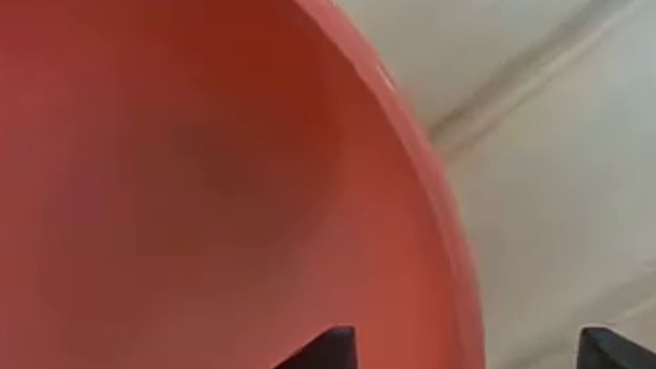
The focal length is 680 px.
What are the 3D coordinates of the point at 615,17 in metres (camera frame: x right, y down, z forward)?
(0.064, -0.037, 0.145)

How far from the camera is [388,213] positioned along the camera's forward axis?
14.9 cm

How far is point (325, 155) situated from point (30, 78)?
0.071 m

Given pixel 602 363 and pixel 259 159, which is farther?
pixel 259 159

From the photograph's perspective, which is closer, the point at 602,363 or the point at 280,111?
the point at 602,363

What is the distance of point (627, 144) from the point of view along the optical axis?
0.486 feet

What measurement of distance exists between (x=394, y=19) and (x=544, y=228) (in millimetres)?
59

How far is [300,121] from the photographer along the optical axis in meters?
0.154

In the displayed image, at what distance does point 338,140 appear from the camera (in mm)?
151

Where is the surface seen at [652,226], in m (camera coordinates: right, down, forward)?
(0.076, 0.010, 0.149)

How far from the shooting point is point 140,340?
0.175 m

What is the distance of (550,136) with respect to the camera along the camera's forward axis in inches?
5.95

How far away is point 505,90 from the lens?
15.2 cm

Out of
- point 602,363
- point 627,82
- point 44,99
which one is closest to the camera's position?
point 602,363

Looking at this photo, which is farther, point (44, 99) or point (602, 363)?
point (44, 99)

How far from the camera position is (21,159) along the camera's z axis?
172 millimetres

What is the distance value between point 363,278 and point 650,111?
0.247 ft

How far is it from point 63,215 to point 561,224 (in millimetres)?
120

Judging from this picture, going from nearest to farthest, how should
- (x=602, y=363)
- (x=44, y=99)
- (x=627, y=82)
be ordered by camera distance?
1. (x=602, y=363)
2. (x=627, y=82)
3. (x=44, y=99)

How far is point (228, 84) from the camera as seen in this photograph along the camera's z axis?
6.17 inches

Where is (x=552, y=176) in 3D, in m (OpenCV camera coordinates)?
(0.052, -0.002, 0.152)

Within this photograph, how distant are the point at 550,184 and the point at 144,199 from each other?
9.7cm
